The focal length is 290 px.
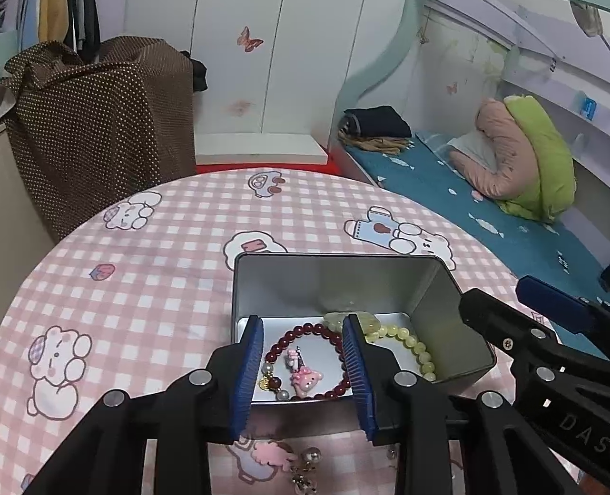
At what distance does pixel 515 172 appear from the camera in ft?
3.488

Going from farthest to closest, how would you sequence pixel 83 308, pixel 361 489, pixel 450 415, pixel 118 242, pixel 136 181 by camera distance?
pixel 136 181, pixel 118 242, pixel 83 308, pixel 361 489, pixel 450 415

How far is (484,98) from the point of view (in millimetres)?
1546

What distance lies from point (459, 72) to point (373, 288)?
1871mm

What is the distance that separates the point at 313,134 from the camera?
1556mm

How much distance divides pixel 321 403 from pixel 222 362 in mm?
53

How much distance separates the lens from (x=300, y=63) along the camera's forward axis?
50.18 inches

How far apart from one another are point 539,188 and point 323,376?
1.420 metres

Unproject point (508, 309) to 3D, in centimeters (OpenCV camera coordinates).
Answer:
(8.8, 2.7, 10.3)

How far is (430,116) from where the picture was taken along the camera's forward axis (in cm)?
159.1

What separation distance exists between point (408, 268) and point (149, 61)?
82.1 cm

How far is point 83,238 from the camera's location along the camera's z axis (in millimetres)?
254

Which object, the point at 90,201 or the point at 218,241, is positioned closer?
the point at 218,241

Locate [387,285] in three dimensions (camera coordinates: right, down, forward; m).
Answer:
(0.061, 0.028, 0.212)

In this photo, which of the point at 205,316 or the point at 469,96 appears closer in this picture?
the point at 205,316

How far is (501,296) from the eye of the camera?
0.912 ft

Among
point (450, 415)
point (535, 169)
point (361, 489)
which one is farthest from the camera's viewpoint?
point (535, 169)

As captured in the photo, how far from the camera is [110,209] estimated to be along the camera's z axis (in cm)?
29.7

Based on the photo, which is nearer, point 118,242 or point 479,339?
point 479,339

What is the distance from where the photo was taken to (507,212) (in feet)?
3.753

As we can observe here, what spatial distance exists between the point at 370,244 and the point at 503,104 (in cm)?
145.5

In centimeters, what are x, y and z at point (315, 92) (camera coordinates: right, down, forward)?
(5.6, -81.6, 139.8)

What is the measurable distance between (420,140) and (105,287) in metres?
1.824
